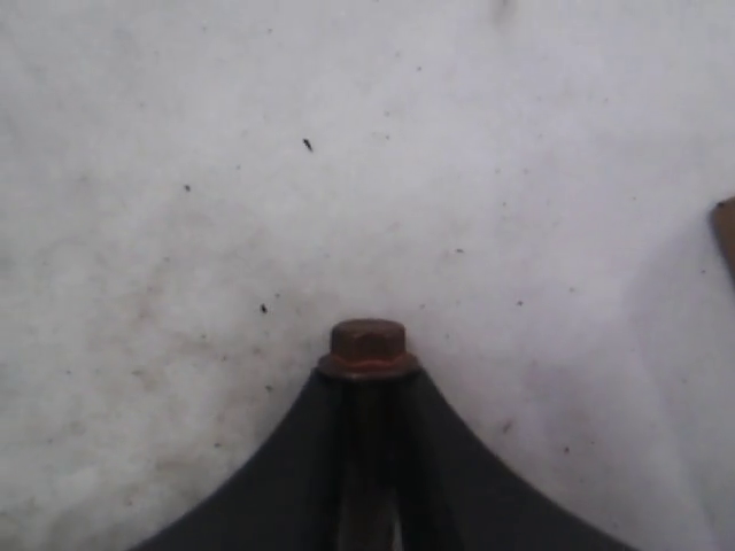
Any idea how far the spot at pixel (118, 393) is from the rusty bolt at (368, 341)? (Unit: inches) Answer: 2 in
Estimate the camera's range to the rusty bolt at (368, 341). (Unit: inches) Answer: 4 in
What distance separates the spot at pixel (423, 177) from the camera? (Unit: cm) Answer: 12 cm
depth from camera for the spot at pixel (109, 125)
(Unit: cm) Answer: 12 cm
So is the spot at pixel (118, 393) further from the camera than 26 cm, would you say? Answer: no
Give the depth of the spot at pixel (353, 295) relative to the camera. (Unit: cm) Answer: 12 cm
